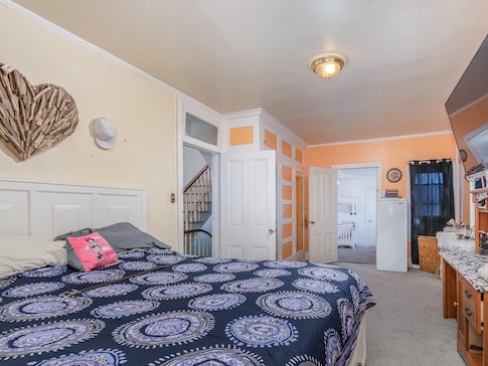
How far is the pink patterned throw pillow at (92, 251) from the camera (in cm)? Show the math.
Edges: (66, 253), (117, 253)
Real span ≈ 31.7 cm
Apparent span = 117 − 66 = 51 px
Focal length ≈ 260 px
Depth = focal length × real span ÷ apparent span = 260 × 31.7 ÷ 51 = 161.6 cm
